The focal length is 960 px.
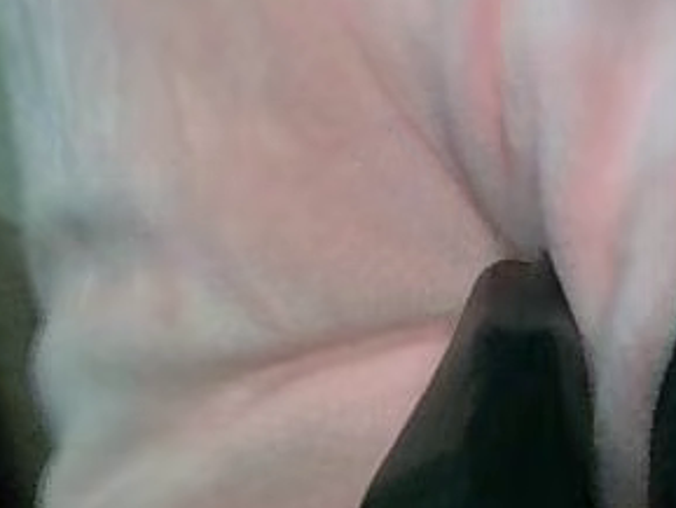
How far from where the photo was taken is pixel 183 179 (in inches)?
5.28

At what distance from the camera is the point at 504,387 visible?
2.63 inches

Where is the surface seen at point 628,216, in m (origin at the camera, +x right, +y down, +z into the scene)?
(0.023, -0.003, 0.073)

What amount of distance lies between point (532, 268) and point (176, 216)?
66mm

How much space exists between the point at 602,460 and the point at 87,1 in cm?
12.1

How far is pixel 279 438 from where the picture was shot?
0.369 feet

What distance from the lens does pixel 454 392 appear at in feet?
0.226

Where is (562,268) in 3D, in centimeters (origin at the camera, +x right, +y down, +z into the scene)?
(1.8, 0.1, 7.5)

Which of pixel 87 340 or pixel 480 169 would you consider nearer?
pixel 480 169

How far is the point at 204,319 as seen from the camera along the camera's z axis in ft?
0.415

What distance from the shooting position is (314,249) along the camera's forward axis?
0.118 metres

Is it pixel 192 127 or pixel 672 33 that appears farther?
pixel 192 127

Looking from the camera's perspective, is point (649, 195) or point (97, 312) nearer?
point (649, 195)

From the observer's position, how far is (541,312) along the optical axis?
0.234 feet

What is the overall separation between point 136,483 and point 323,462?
0.098 feet

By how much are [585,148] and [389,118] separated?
3.9cm

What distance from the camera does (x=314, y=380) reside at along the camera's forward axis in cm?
11.4
